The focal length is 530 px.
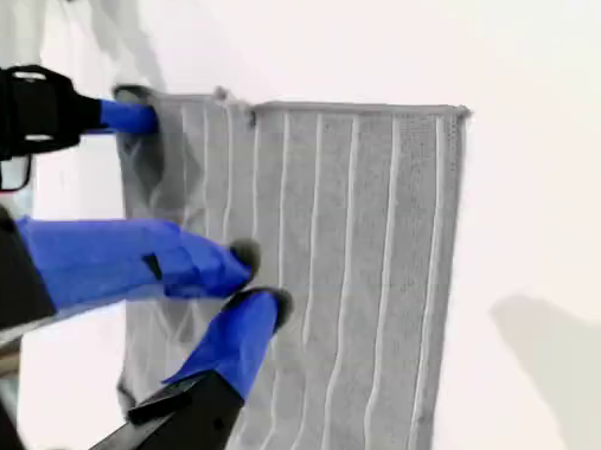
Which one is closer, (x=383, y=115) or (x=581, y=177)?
(x=581, y=177)

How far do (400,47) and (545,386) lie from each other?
0.170 metres

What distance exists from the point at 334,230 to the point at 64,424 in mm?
601

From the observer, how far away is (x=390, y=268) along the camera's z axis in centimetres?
27.8

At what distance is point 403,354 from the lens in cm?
27.3

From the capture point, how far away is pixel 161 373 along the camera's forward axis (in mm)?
489

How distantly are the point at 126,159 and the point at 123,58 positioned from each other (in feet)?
0.305

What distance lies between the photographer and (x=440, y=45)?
0.820 feet

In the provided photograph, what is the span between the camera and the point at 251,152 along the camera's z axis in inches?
14.30

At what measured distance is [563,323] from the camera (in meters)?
0.211

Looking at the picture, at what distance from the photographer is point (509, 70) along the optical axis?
225 mm

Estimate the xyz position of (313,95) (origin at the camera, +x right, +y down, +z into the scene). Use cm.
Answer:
(0.8, -7.6, 31.7)

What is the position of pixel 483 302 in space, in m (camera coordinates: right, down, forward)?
(0.082, 0.035, 0.238)

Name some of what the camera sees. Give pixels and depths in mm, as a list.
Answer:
- striped cloth [341,295]: 307 mm

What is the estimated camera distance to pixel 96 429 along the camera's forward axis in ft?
2.065

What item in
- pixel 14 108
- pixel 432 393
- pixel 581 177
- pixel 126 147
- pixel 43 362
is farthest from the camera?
pixel 43 362

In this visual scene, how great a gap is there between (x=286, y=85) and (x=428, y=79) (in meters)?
0.107

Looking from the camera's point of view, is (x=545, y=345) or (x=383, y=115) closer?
(x=545, y=345)
